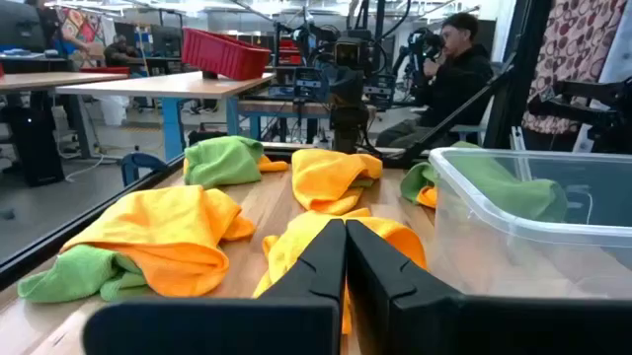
Taking the green towel at <531, 200> as reference, the green cloth at <91, 270> appears on the left side in the photo.
direction to move the orange cloth at <163, 226> to reach the green towel at <531, 200>, left or right: right
Gripper direction (vertical, image) to get closer to the green cloth at <91, 270>: down.
